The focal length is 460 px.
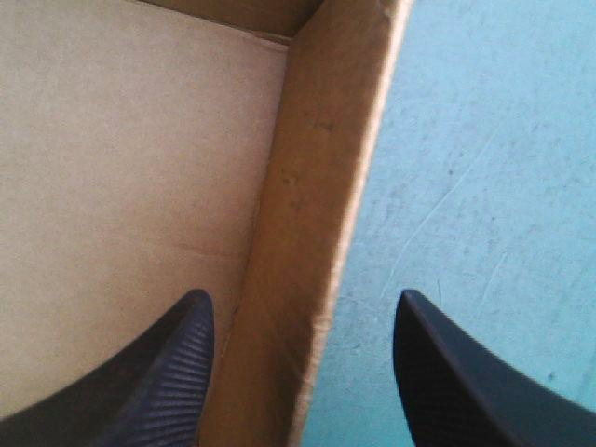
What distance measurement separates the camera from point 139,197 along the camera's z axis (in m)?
0.186

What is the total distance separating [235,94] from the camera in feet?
0.628

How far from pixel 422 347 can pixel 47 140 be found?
0.510 ft

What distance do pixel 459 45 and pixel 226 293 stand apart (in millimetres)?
153

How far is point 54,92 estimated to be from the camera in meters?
0.177

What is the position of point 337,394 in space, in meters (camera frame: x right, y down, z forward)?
(0.018, 0.087, 0.209)

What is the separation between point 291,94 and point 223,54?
0.037 meters

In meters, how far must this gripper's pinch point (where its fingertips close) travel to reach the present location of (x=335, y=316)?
0.089

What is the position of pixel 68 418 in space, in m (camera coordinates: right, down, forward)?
(-0.032, 0.031, 0.066)

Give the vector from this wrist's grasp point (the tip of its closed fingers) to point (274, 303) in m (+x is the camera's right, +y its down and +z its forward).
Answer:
(-0.008, -0.002, 0.016)

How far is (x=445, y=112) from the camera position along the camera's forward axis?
21.3cm

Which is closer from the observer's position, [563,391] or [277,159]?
[277,159]

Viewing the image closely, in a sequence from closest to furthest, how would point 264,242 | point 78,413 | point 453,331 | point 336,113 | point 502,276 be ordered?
point 78,413 → point 453,331 → point 336,113 → point 264,242 → point 502,276

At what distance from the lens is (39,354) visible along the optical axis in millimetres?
181

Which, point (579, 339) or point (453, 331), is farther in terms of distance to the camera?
point (579, 339)

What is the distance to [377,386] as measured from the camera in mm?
213

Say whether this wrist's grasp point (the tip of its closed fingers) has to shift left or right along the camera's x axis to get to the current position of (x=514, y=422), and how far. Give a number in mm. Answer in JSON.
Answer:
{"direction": "right", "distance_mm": 29}

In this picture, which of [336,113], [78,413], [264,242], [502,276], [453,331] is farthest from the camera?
[502,276]

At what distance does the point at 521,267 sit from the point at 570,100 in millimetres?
85

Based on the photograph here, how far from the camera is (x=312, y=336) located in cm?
10.2

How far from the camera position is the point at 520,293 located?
0.742ft

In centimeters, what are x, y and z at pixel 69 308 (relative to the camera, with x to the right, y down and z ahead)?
(-8.9, 4.2, 18.2)

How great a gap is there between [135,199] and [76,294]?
0.142ft

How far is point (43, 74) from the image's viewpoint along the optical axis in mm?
176

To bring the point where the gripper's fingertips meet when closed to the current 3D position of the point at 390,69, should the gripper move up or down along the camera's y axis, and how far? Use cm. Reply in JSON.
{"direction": "up", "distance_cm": 6.0}

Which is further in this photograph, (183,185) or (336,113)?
(183,185)

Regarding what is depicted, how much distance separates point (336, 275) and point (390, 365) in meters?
0.132
